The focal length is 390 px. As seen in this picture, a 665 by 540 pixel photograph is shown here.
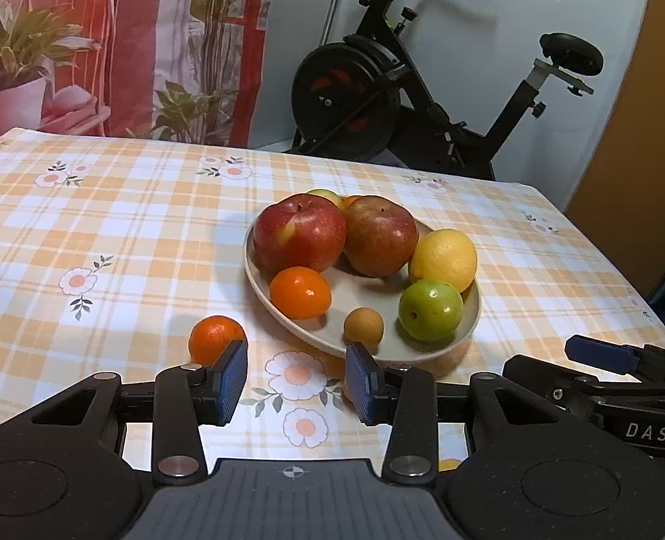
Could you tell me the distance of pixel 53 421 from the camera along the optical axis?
6.9 cm

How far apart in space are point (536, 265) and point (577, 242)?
0.523 feet

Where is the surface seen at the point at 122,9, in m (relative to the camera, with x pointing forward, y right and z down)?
(0.508, -0.360, -0.463)

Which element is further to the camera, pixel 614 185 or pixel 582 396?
pixel 614 185

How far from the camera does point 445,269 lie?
300mm

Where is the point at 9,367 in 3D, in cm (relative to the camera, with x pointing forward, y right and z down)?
(18.2, -20.3, 6.5)

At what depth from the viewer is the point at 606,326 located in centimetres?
36.7

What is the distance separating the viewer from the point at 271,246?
274 mm

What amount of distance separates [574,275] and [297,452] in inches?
16.17

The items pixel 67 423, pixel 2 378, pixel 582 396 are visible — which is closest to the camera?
pixel 67 423

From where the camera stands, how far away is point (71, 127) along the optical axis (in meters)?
0.547

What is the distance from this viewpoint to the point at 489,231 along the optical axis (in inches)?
18.19

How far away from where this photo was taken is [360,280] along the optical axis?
1.070ft

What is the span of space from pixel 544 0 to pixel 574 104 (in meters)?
0.396

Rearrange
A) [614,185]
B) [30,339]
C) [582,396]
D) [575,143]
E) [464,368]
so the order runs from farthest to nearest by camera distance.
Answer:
1. [575,143]
2. [614,185]
3. [464,368]
4. [30,339]
5. [582,396]

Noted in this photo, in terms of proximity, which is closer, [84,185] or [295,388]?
[295,388]

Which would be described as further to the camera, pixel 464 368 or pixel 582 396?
pixel 464 368

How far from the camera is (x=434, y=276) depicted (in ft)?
0.988

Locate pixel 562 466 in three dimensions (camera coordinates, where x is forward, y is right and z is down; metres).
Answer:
(0.055, 0.041, 0.034)

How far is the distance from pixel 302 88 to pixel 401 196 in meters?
1.166

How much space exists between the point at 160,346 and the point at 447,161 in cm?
121.2

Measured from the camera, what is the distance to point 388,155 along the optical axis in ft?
4.809

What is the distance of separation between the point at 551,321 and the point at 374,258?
204mm
